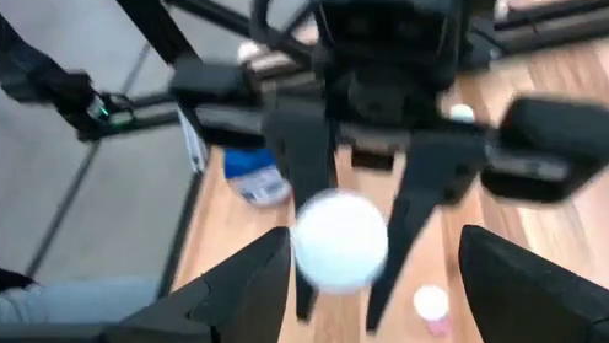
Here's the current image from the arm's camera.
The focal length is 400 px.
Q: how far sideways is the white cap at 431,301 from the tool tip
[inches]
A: It comes to 2.4 inches right.
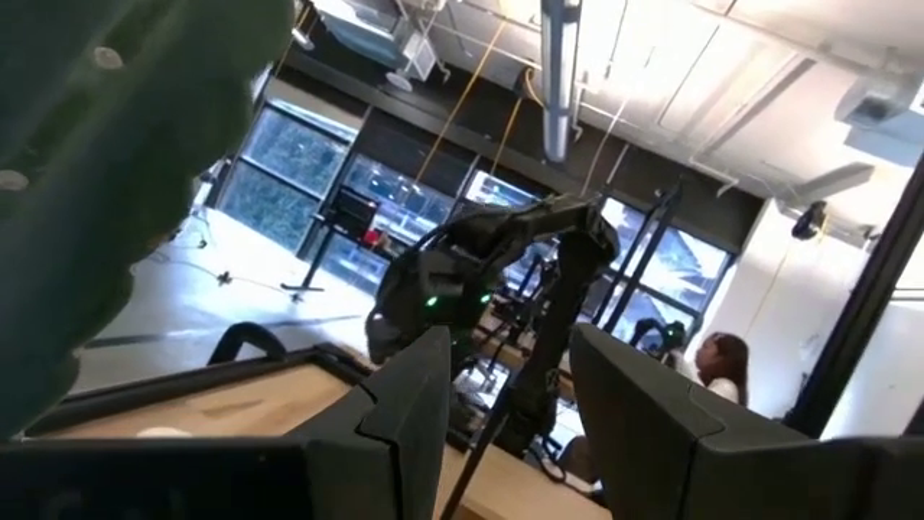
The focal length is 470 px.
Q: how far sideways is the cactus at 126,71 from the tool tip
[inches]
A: It comes to 3.4 inches left.
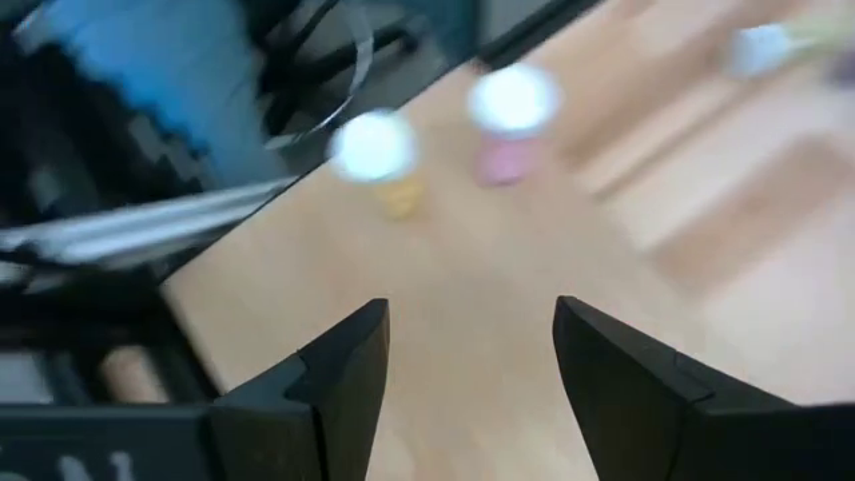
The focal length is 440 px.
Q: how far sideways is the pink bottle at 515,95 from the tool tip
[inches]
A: It comes to 0.7 inches right.
